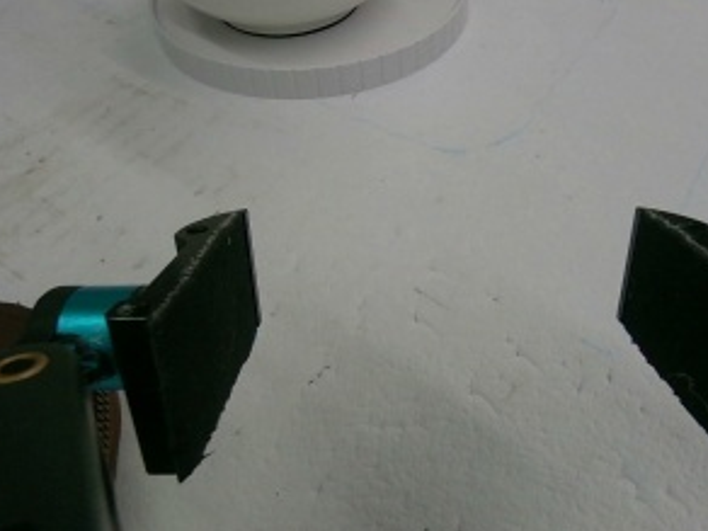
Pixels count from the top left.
<question>Tell me the distance from the camera to the surface at (x=267, y=440). Answer in inches. No need to be exact.</question>
<answer>6</answer>
<question>What's the depth of the surface at (x=471, y=190) in this frame (inches)? No need to be exact.</question>
<answer>8</answer>
<question>Give me the depth of the surface at (x=701, y=507). Answer in inches. No need to be exact.</question>
<answer>5</answer>
<question>Depth reading at the surface at (x=221, y=40) (inches)? No need to be exact.</question>
<answer>10</answer>
<question>Please tell me whether the surface at (x=144, y=335) or the surface at (x=379, y=163) is farther from the camera.</question>
<answer>surface at (x=379, y=163)</answer>
<question>What is the distance between the camera and the surface at (x=549, y=83) (inches)? No need to be exact.</question>
<answer>10</answer>
